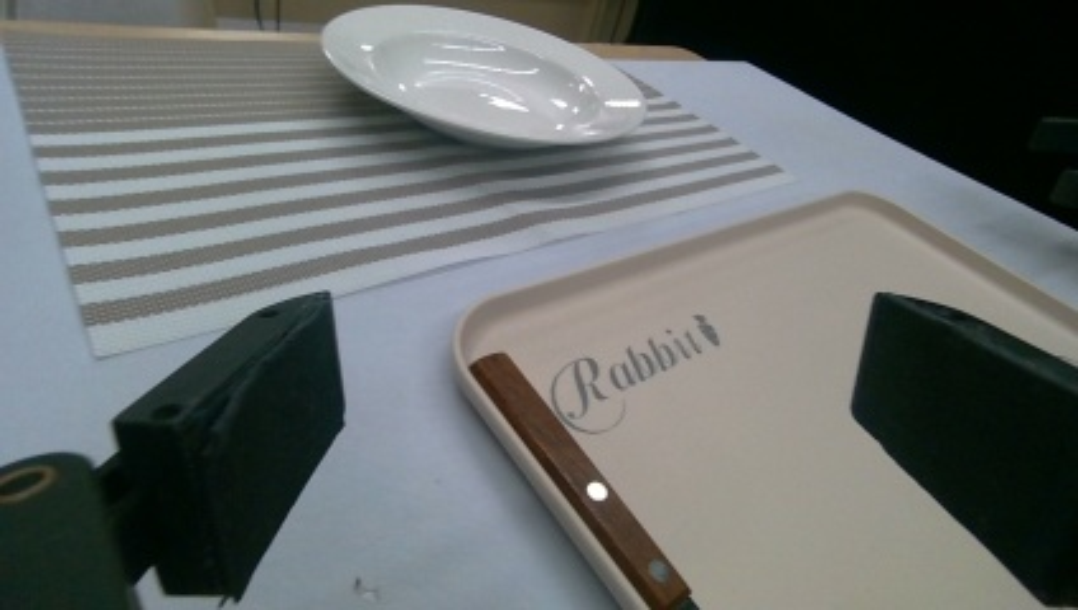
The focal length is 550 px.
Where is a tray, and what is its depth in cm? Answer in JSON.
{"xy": [682, 349], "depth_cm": 24.3}
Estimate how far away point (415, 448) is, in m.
0.177
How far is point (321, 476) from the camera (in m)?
0.163
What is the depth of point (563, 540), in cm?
16.5
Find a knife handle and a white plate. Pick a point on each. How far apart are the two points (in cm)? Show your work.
Knife handle: at (624, 537), depth ≈ 15.6 cm
White plate: at (507, 87), depth ≈ 40.8 cm
Gap in the image plane ≈ 23.2 cm
Depth gap = 40.8 - 15.6 = 25.2 cm
Distance = √(gap in the image plane² + depth gap²) = √(23.2² + 25.2²) = 34.3 cm
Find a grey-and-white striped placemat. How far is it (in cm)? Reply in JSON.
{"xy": [247, 189], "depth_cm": 25.7}
